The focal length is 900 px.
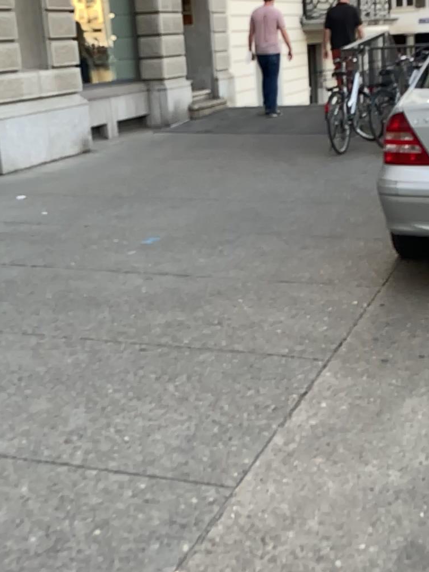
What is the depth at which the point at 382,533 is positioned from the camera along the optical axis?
8.41 feet

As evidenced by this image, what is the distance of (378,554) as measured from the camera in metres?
2.47

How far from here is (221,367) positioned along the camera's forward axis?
3873mm

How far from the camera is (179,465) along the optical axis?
120 inches

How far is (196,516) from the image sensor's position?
272cm

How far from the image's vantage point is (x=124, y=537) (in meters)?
2.64

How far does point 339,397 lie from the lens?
3504mm

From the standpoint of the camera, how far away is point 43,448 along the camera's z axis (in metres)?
3.22
